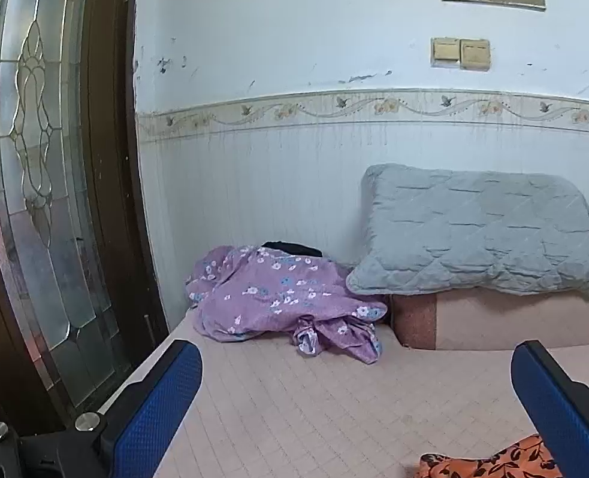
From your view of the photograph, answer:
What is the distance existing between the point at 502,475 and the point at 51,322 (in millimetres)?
1050

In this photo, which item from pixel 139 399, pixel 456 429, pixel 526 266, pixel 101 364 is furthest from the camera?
pixel 101 364

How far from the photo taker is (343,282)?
827 mm

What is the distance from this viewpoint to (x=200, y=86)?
110.6 centimetres

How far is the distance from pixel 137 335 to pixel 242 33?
105.5cm

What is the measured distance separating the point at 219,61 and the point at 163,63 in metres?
0.232

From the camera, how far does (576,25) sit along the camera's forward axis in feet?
2.291

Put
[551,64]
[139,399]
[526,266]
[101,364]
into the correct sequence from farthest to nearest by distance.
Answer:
1. [101,364]
2. [551,64]
3. [526,266]
4. [139,399]

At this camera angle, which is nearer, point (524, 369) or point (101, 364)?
point (524, 369)

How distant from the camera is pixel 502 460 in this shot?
0.372 meters

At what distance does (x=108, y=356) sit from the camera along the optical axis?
40.86 inches

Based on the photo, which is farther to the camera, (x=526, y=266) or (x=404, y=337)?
(x=404, y=337)

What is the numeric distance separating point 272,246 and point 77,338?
0.675 metres

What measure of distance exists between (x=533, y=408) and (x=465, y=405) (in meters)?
0.596

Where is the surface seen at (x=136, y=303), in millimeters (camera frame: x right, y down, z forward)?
(-553, 219, 1175)

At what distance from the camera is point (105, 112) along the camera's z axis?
3.260 ft

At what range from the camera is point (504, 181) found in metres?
0.818

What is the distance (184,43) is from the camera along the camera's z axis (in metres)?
1.078

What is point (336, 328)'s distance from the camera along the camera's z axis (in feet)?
2.418

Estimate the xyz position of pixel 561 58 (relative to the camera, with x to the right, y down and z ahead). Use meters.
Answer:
(0.743, -0.532, 0.750)

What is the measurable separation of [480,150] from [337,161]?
0.417 meters

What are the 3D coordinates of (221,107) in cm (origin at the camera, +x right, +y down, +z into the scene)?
(-24.1, -41.4, 110.4)

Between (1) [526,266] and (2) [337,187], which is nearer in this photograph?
(1) [526,266]
